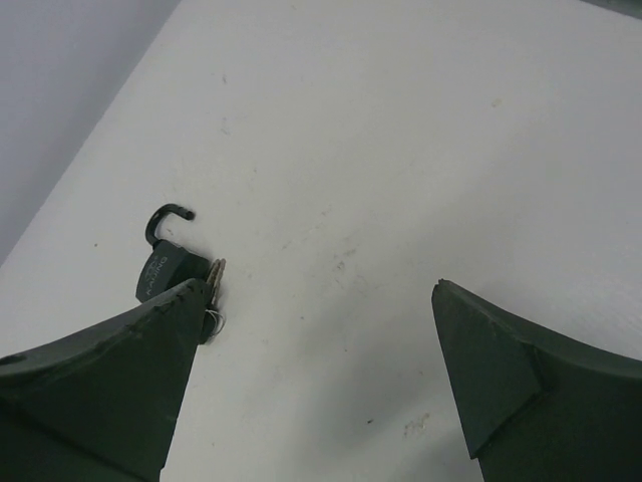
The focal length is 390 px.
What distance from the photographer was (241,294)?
0.896 ft

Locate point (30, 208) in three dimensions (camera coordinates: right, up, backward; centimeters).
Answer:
(-43.7, 5.3, -57.8)

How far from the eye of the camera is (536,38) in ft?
0.67

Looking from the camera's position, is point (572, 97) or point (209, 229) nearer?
point (572, 97)

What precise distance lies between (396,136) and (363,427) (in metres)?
0.17

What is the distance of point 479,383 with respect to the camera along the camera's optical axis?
0.11 metres

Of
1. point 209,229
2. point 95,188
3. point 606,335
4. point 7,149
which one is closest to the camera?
point 606,335

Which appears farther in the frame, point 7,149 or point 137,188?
point 7,149

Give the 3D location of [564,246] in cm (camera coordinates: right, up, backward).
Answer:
(10.5, -0.1, -16.8)

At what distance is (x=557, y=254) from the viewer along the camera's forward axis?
169 millimetres

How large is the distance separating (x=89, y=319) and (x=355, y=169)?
31.3 centimetres

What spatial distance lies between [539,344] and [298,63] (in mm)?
288

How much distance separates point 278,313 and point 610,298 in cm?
17.3

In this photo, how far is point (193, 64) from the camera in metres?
0.41

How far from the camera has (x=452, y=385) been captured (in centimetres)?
13.1

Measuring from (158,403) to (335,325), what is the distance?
0.410 ft

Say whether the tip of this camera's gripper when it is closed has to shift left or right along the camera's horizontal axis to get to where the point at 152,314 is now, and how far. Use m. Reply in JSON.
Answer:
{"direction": "left", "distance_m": 0.045}

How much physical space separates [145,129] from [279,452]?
14.56 inches

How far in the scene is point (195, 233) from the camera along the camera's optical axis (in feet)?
1.06

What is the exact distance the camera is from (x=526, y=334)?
0.09m

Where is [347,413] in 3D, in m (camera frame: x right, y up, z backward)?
(0.013, -0.088, -0.203)

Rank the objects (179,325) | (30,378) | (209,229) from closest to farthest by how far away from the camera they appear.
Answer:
(30,378)
(179,325)
(209,229)

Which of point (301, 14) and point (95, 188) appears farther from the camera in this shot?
point (95, 188)

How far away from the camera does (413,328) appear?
0.642 feet

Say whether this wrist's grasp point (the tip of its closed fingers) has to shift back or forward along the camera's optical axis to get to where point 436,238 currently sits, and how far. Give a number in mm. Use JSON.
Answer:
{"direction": "forward", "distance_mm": 53}

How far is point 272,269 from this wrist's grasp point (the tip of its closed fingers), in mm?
118

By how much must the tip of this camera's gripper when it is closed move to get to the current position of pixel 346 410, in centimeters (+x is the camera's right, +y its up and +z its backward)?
(1.4, -7.0, -5.5)
